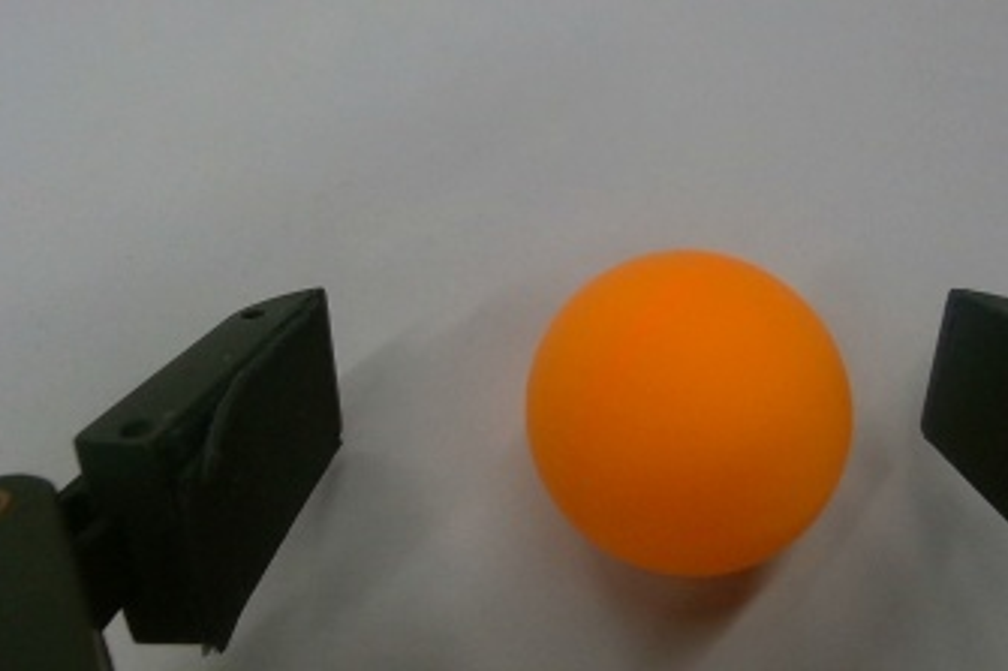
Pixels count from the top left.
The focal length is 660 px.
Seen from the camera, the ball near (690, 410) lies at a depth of 0.072 meters.
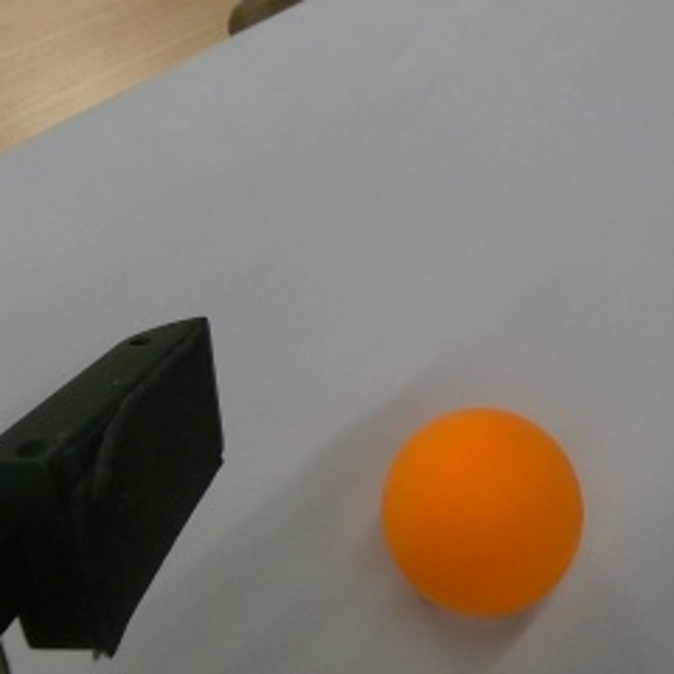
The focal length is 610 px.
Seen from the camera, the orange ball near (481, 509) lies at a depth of 0.110 meters.
